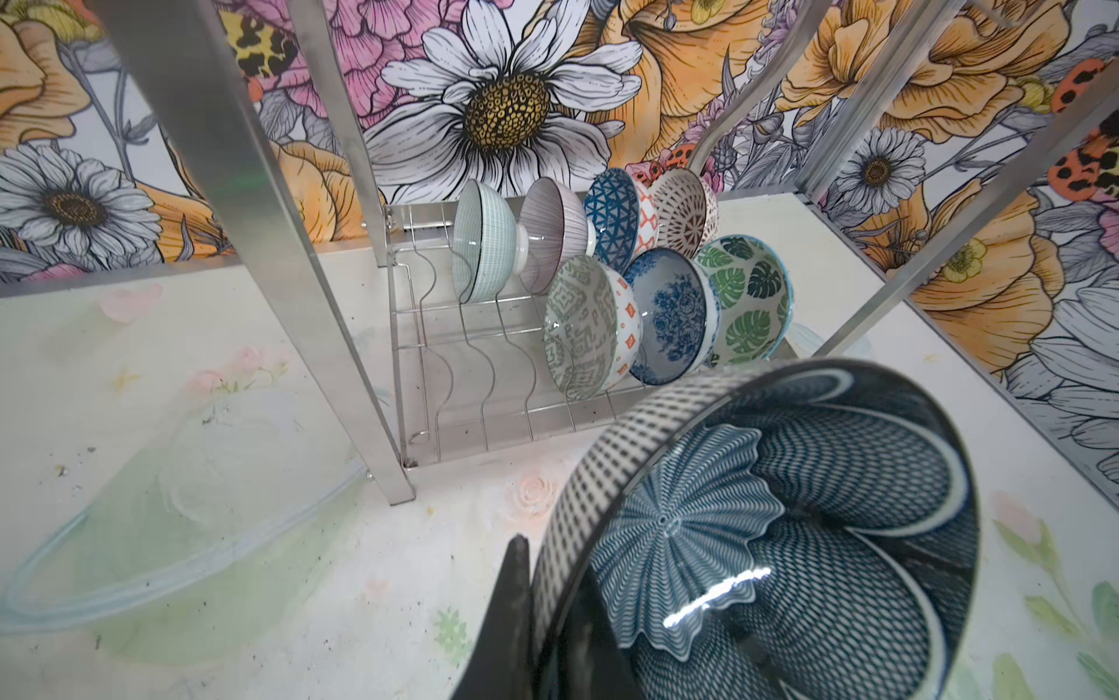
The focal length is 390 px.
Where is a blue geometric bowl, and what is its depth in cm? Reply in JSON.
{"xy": [615, 218], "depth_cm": 41.5}
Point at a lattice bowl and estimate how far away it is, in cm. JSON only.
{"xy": [684, 214], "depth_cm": 43.4}
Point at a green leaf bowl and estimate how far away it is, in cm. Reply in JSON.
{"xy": [748, 300], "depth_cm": 40.3}
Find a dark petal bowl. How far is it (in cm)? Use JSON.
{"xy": [757, 533], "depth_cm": 12.4}
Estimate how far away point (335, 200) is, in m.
0.475
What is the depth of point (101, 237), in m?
0.424
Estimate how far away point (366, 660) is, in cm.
26.9
